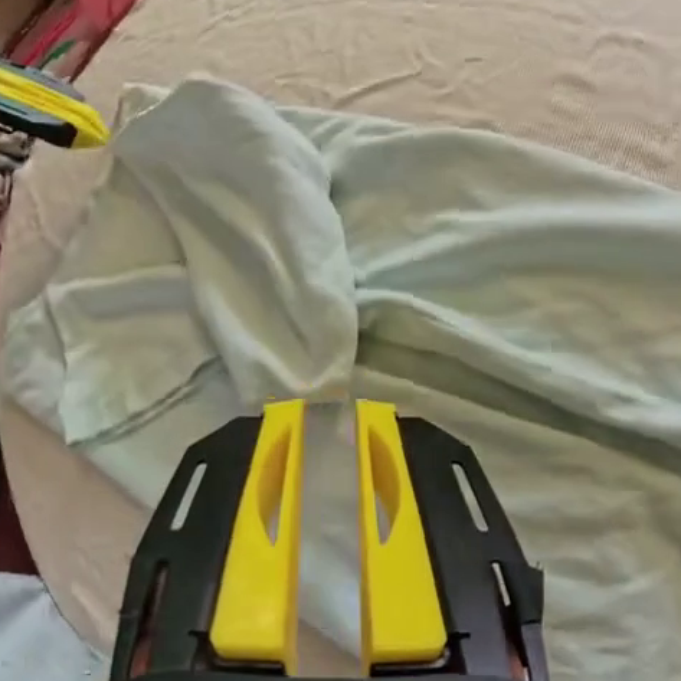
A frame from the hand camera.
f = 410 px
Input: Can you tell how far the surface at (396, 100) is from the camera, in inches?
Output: 9.1 inches
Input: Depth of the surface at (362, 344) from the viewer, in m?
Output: 0.196 metres
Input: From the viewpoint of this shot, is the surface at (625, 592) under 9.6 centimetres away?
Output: No
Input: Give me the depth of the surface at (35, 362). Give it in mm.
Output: 272 millimetres
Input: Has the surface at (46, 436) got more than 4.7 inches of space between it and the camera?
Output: Yes
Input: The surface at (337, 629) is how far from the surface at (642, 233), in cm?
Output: 24.4 centimetres
